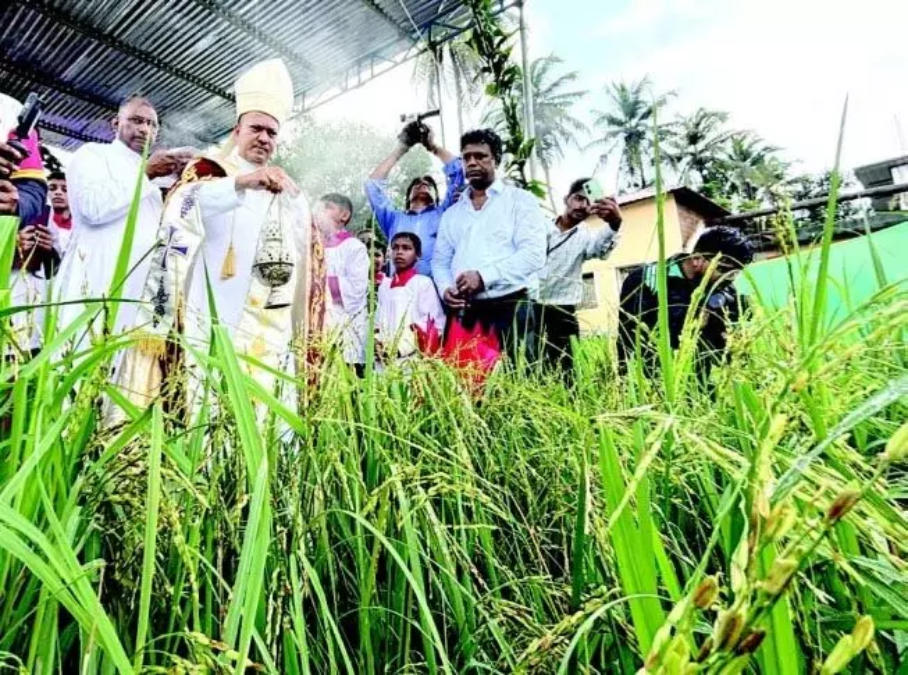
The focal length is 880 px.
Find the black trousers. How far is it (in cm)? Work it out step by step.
Pixel: (505, 323)
Edge pixels: (470, 304), (536, 340)
Size in the image = sqrt((536 - 470)^2 + (340 - 304)^2) = 75 px
True size: about 36.1 cm
Depth = focal length * true size / size in the image = 880 * 36.1 / 75 = 423.6 cm
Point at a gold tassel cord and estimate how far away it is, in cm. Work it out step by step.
Pixel: (230, 255)
Edge pixels: (225, 279), (235, 209)
Size in the image = sqrt((235 - 225)^2 + (279 - 209)^2) = 71 px
True size: about 27.9 cm
Depth = focal length * true size / size in the image = 880 * 27.9 / 71 = 345.8 cm
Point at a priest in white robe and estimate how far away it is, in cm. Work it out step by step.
Pixel: (235, 255)
Edge pixels: (185, 400), (282, 63)
Size in the image = sqrt((282 - 185)^2 + (400 - 63)^2) = 351 px
True size: about 139.7 cm
Depth = focal length * true size / size in the image = 880 * 139.7 / 351 = 350.2 cm
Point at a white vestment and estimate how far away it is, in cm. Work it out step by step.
Pixel: (245, 242)
Edge pixels: (234, 341), (245, 160)
Size in the image = sqrt((245 - 234)^2 + (341 - 160)^2) = 181 px
True size: about 72.2 cm
Depth = focal length * true size / size in the image = 880 * 72.2 / 181 = 351.0 cm
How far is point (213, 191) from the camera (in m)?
3.35
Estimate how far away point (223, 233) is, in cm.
351.9
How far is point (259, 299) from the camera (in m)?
3.53
